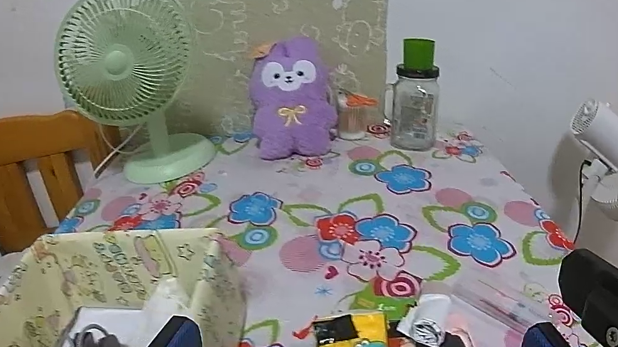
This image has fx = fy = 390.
If the items were listed from top to bottom as they appear in the image, would the purple plush toy come before the green desk fan?
Answer: no
Would moving the green desk fan a bit to the right, as the camera sees it, bring it sideways closer to the purple plush toy?
Answer: yes
From the camera's perspective, is 'to the right of the purple plush toy' a wrong description of where the green desk fan is?
Answer: yes
Starting at the camera, which would the arm touch after the shorter straight move, the green desk fan or the purple plush toy?
Answer: the green desk fan
